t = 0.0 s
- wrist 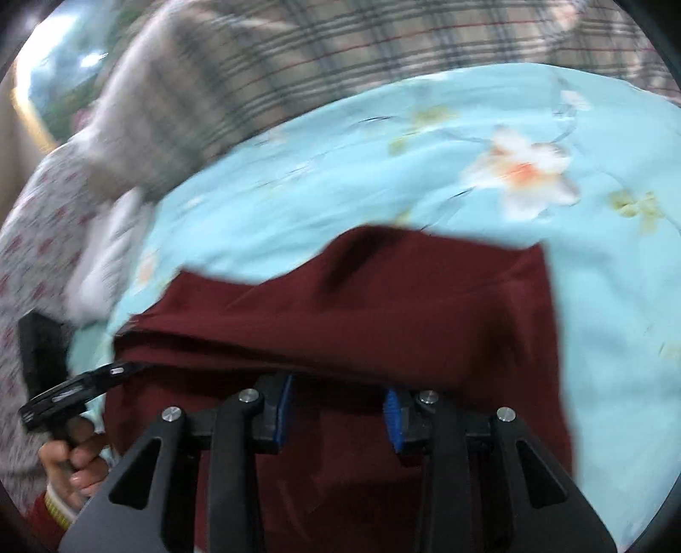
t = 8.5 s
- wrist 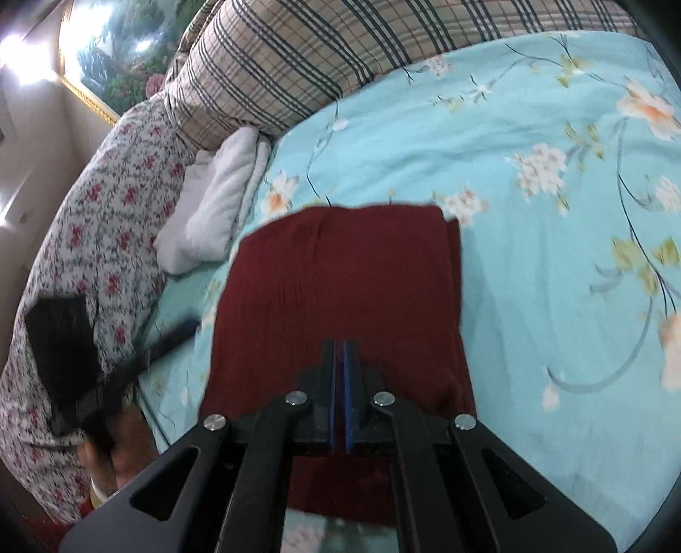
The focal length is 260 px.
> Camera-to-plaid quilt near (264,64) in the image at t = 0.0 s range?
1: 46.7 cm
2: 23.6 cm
2: 23.6 cm
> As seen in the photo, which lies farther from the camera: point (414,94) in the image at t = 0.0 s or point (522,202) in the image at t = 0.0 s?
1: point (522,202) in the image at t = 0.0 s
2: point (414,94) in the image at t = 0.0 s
2: point (414,94) in the image at t = 0.0 s
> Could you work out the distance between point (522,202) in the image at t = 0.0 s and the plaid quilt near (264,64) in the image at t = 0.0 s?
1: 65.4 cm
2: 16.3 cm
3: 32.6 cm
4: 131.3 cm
3: 32.6 cm
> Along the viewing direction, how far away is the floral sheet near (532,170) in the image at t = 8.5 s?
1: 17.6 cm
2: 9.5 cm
1: 17.6 cm
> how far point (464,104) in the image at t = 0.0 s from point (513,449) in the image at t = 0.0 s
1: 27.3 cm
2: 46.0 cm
1: 27.3 cm
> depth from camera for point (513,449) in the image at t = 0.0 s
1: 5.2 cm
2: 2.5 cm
1: 5.2 cm
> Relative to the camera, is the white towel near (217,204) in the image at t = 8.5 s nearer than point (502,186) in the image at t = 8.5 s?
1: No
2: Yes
1: No
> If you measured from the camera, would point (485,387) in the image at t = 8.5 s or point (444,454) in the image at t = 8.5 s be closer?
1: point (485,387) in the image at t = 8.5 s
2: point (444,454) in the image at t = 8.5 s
2: point (444,454) in the image at t = 8.5 s
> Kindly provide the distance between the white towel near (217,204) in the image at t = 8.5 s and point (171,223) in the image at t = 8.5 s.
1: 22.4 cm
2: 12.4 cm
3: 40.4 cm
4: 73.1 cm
1: 22.4 cm
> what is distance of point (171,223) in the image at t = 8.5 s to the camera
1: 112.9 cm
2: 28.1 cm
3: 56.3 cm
3: 56.3 cm
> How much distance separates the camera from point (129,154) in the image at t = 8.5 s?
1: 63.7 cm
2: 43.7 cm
2: 43.7 cm
